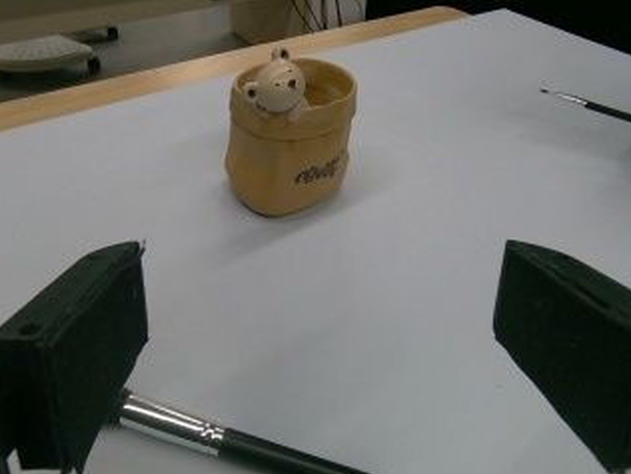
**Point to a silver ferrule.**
(172, 423)

